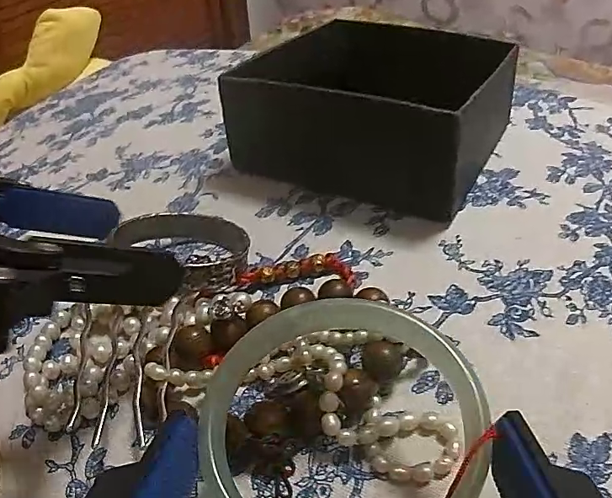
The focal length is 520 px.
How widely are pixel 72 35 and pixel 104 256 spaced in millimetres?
649

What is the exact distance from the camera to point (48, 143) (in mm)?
364

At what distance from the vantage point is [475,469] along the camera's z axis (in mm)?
104

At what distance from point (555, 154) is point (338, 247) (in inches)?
6.13

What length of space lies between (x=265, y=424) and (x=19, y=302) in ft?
0.254

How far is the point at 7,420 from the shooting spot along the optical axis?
6.65 inches

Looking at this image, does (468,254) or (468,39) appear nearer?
(468,254)

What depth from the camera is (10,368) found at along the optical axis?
18.9 centimetres

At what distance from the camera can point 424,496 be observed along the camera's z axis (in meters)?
0.137

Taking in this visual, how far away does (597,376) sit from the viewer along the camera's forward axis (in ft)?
0.527

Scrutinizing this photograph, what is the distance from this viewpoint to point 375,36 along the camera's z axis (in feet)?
1.058

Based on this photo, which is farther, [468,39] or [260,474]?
[468,39]

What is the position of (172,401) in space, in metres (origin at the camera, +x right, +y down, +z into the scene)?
(-0.044, 0.049, 0.160)

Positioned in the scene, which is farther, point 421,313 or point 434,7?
point 434,7

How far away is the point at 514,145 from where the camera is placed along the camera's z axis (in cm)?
29.4

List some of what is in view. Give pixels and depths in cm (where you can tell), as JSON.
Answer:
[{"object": "black box", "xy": [374, 114], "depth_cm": 21.9}, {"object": "dark wooden bead bracelet", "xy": [309, 397]}, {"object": "jade bangle", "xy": [348, 438]}, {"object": "red cord bracelet", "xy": [298, 270]}, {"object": "pearl strand", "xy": [407, 447]}]

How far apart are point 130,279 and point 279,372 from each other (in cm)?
5.8

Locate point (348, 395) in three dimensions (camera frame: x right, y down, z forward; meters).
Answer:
(0.013, 0.045, 0.153)
